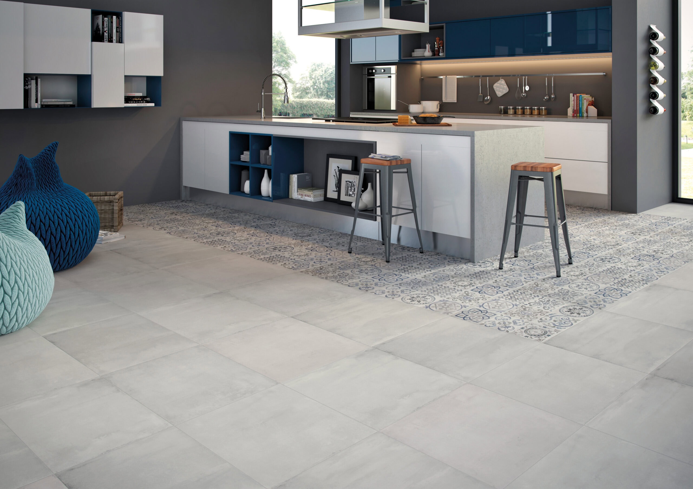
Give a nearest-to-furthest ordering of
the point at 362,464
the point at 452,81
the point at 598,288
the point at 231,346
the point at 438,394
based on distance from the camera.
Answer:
the point at 362,464
the point at 438,394
the point at 231,346
the point at 598,288
the point at 452,81

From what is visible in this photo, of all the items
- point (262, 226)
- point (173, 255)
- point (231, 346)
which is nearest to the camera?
point (231, 346)

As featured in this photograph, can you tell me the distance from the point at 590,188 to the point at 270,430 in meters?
5.36

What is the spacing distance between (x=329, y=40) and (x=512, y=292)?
6.56 meters

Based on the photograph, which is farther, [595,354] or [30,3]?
[30,3]

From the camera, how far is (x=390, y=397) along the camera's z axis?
2.43m

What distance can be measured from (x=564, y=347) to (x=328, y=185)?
10.9 ft

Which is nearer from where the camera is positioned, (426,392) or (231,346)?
(426,392)

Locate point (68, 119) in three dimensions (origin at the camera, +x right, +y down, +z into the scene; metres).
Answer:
(-2.81, -1.26, 6.46)

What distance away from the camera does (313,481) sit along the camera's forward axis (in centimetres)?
190

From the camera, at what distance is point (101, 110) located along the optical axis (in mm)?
6691

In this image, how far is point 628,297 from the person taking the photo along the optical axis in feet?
11.9

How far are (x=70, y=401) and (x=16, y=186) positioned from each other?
238cm

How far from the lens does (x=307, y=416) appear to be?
7.51ft

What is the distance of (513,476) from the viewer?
1907mm

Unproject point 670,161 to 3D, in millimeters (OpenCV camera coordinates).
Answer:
(3430, -882, 6773)

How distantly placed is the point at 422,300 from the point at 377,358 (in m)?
0.90

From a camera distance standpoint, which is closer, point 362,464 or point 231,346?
point 362,464

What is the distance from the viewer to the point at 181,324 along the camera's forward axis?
10.7 ft

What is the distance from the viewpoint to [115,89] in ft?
20.8

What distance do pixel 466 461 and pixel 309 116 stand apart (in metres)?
7.69

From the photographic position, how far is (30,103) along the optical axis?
19.3 feet

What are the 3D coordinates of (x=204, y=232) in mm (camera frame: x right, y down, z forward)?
(-1236, -105, 5578)
